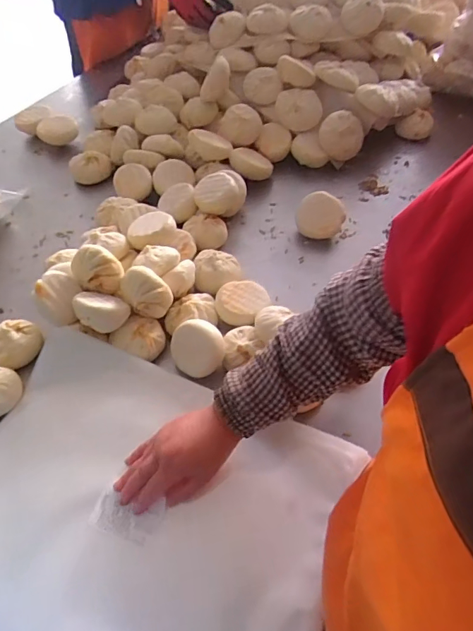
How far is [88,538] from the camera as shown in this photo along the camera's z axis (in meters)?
0.507

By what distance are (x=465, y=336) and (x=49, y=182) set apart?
2.972 ft

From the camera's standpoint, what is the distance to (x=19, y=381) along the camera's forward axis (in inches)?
24.31

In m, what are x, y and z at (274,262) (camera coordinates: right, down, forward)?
(0.065, -0.091, 0.781)

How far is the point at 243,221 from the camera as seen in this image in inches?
32.99

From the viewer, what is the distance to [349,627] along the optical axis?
13.53 inches

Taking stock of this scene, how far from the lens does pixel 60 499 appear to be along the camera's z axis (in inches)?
21.13

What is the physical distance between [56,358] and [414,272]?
497mm

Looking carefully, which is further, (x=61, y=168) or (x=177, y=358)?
(x=61, y=168)

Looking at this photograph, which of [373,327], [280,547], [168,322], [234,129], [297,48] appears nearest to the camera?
[373,327]

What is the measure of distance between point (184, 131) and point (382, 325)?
0.739 meters

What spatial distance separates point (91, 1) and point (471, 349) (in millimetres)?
1295

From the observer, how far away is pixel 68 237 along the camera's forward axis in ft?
2.734

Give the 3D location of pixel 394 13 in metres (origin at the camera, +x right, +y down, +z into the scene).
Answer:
(0.353, -0.675, 1.019)

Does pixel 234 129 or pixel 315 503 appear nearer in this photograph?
pixel 315 503

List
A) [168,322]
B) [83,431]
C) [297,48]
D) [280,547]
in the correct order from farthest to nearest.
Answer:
[297,48], [168,322], [83,431], [280,547]

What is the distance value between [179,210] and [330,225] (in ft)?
0.862

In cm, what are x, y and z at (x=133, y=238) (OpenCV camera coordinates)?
(-16.3, -12.2, 71.6)

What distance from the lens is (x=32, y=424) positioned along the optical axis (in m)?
0.579

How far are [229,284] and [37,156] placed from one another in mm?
620

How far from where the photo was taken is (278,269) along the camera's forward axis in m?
0.766

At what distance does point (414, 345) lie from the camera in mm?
285

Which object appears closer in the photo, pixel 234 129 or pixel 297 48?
pixel 234 129
